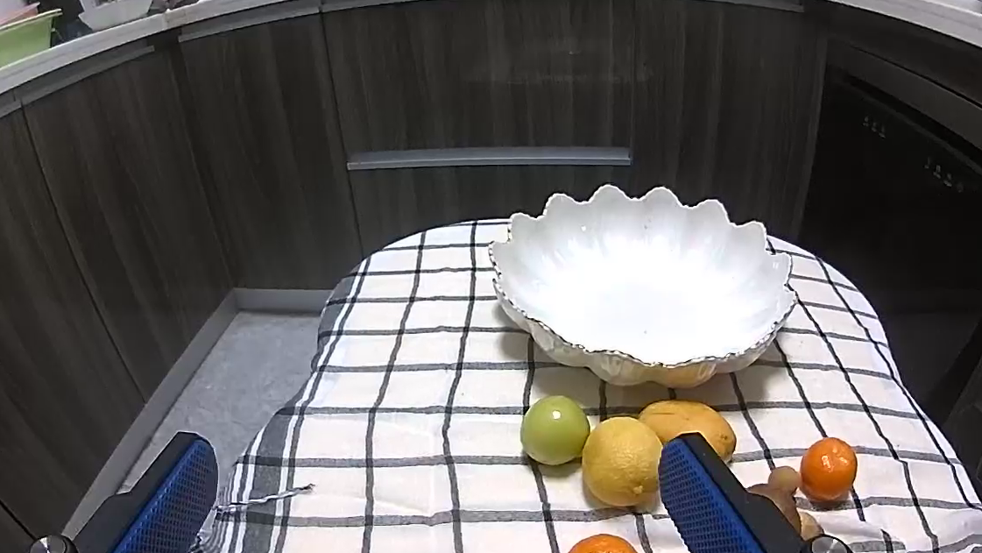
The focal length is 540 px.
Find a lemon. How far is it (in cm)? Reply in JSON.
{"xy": [621, 453], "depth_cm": 30.7}
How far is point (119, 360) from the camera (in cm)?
93.0
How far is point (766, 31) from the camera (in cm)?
80.5
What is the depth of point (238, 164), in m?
1.151
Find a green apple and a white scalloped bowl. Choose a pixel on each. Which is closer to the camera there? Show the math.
Green apple: at (554, 425), depth ≈ 34.6 cm
White scalloped bowl: at (621, 287), depth ≈ 52.6 cm
Depths: 34.6 < 52.6
Closer: green apple
